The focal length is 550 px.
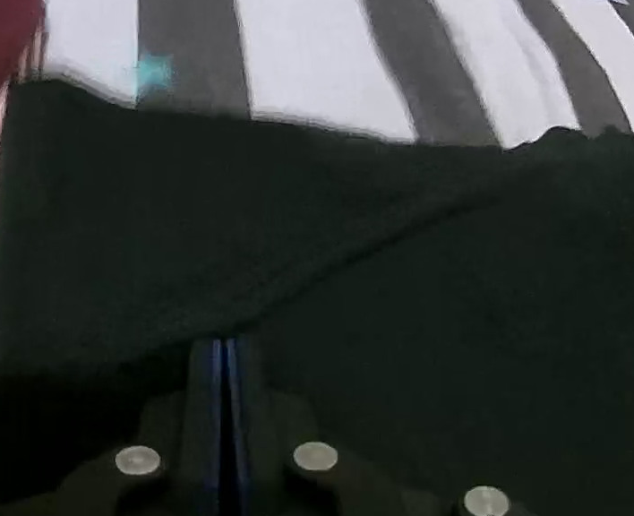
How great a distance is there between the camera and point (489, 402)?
0.531ft

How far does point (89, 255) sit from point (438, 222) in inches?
4.26

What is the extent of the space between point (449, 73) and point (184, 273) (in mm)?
185

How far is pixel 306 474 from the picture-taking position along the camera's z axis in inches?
2.97

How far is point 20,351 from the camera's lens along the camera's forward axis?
12.0 cm

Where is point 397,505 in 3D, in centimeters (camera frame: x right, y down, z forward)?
(1.2, 3.4, 7.1)

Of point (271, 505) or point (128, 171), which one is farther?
point (128, 171)

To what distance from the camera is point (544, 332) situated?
17.8 centimetres

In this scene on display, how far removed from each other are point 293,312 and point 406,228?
0.154 feet

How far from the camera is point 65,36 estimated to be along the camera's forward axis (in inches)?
8.24

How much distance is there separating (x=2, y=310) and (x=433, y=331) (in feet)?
0.40

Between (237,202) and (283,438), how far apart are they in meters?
0.09

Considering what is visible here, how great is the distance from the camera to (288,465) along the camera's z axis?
0.255ft

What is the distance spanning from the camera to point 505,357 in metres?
0.17

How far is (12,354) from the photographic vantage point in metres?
0.12

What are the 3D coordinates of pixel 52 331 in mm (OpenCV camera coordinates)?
(-65, 19, 125)

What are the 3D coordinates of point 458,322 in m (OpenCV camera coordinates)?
(0.045, 0.020, 0.169)

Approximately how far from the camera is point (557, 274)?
7.39 inches

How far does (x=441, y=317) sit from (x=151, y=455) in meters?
0.11
